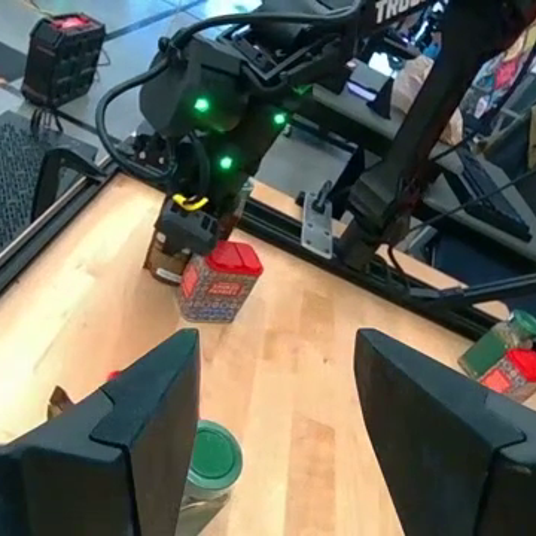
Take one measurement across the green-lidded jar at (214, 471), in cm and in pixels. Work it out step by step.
True span ≈ 4.2 cm
Edges: (209, 499), (223, 428)
Span in pixels = √((223 − 209)² + (499 − 428)²) = 72 px
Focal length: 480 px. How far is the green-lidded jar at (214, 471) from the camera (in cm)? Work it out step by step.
Distance = focal length × true span ÷ span in pixels = 480 × 4.2 ÷ 72 = 28.0 cm
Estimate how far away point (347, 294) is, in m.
0.70
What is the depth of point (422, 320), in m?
0.73
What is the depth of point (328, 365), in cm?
55.9
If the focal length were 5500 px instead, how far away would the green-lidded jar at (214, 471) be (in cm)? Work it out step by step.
Distance = focal length × true span ÷ span in pixels = 5500 × 4.2 ÷ 72 = 320.8 cm
